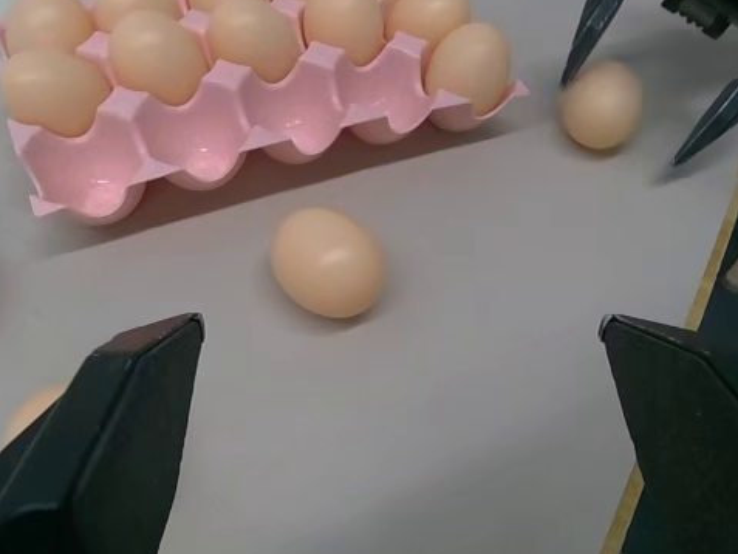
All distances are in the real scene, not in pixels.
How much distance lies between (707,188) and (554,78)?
102mm

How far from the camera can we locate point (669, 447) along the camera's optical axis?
0.085 m

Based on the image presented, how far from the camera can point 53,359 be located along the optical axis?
209 millimetres

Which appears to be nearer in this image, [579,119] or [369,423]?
[369,423]

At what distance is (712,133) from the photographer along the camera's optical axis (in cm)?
28.8

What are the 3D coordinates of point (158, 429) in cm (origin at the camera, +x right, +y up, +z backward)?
(-2.7, -2.0, -7.7)

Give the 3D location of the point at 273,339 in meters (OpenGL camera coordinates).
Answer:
(-0.036, -0.023, -0.225)

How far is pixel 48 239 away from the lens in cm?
24.2

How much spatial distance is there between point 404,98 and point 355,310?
122 millimetres

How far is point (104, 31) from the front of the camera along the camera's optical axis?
0.277 meters

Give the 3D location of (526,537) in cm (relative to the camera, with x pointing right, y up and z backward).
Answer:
(5.0, -8.2, -19.0)

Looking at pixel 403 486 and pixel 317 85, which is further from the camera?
pixel 317 85

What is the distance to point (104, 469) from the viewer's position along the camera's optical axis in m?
0.062

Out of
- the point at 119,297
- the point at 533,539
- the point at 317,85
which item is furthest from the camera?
the point at 317,85

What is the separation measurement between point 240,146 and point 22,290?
103mm

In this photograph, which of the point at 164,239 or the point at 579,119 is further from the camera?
the point at 579,119

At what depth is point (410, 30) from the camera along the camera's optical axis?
30.5cm

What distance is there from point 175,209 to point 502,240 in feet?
0.464

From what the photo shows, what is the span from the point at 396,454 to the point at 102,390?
14.7cm

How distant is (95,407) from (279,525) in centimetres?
13.2

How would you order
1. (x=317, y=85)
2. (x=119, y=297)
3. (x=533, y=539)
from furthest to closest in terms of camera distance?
(x=317, y=85)
(x=119, y=297)
(x=533, y=539)

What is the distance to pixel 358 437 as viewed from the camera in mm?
204

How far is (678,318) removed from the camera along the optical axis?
0.834 feet
